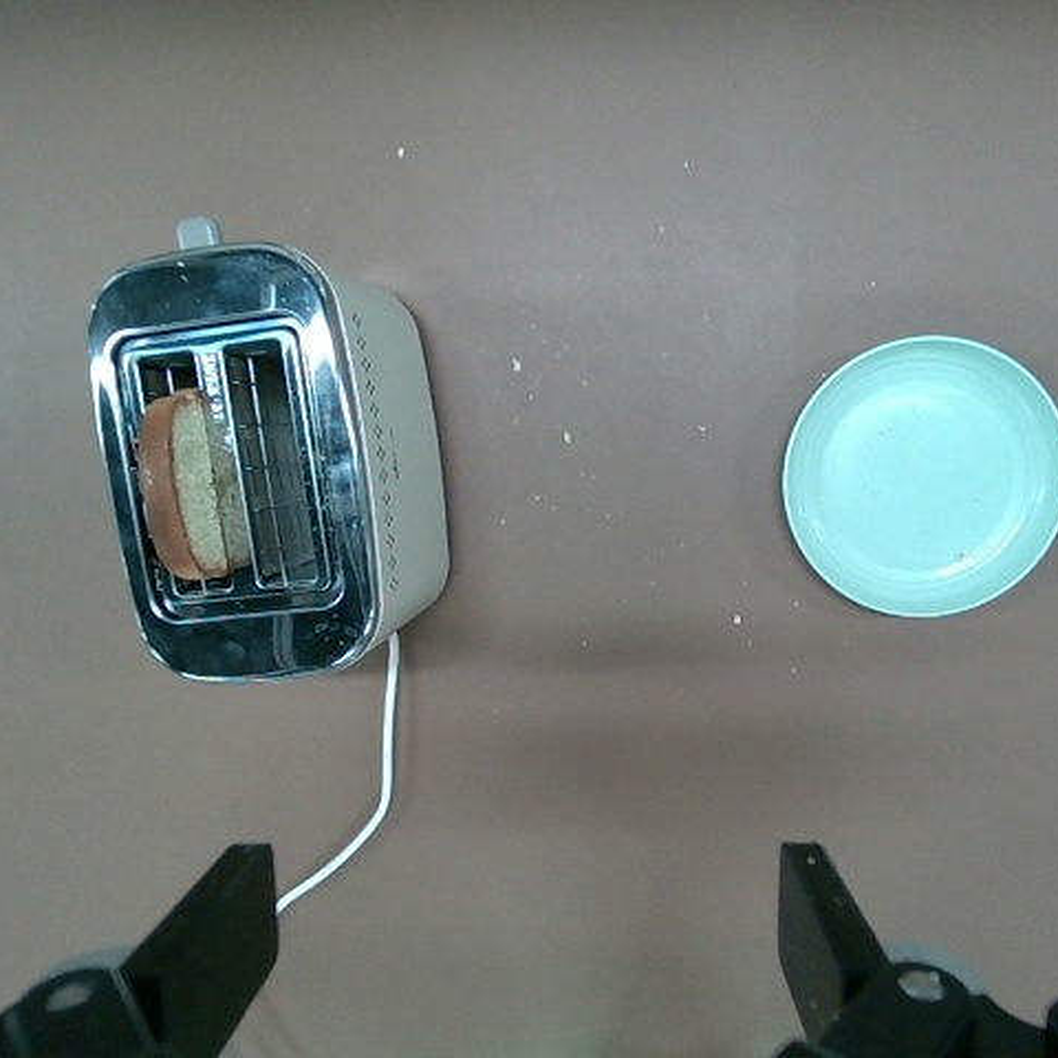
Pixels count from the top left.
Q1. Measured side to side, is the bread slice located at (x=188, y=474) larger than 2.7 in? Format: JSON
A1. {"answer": false}

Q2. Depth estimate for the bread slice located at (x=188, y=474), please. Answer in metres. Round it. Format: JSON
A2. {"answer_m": 0.45}

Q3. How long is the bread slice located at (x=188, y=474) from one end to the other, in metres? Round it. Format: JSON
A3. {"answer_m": 0.10}

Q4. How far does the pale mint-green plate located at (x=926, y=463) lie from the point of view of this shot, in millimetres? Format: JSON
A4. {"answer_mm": 611}

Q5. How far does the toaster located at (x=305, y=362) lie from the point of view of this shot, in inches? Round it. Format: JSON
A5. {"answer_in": 18}

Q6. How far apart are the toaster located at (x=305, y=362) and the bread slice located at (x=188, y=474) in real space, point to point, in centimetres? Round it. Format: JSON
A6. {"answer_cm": 9}

